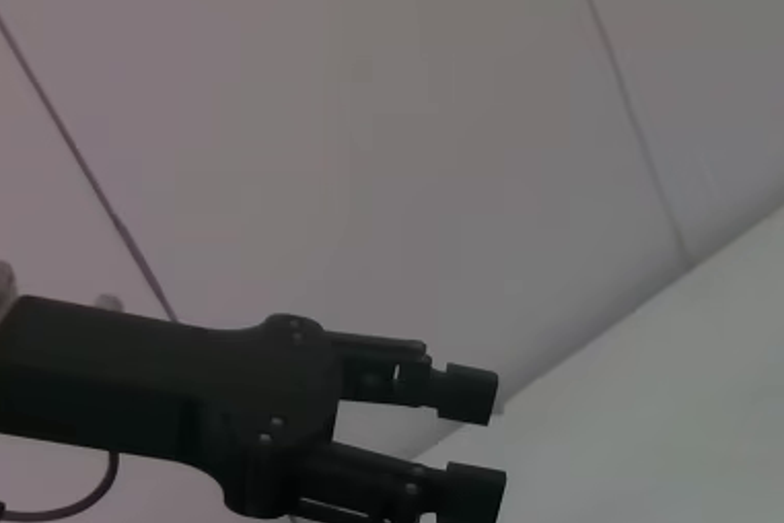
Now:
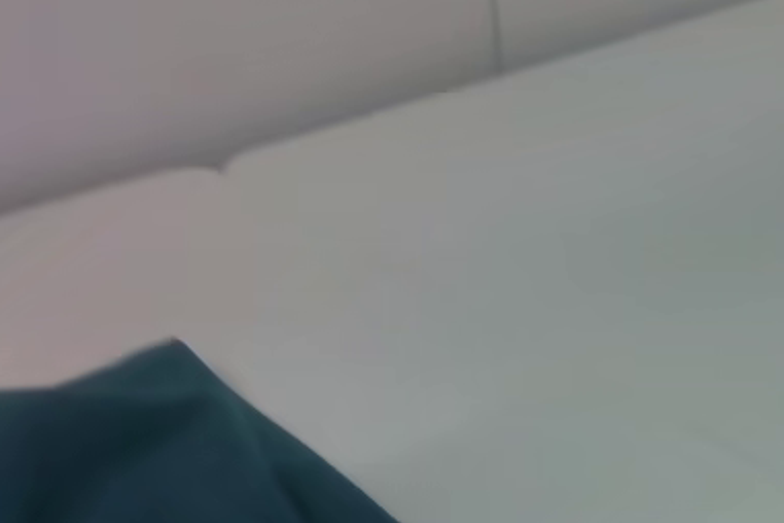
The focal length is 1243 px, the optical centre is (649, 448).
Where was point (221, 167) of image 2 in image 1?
[499, 410]
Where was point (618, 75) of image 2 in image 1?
[783, 236]
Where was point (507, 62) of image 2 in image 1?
[691, 256]
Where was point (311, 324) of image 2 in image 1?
[601, 503]
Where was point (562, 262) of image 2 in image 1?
[777, 398]
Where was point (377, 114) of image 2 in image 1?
[602, 331]
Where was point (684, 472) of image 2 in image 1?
out of view
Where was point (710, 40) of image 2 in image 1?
out of view
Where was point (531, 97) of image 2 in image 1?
[718, 278]
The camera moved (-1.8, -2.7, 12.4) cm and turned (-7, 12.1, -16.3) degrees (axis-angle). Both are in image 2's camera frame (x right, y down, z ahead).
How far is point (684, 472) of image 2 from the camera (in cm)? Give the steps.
In image 1: out of view, so can't triangulate
Estimated depth ≈ 45.7 cm
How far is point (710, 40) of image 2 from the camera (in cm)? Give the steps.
In image 1: out of view, so can't triangulate
Estimated depth ≈ 92.2 cm
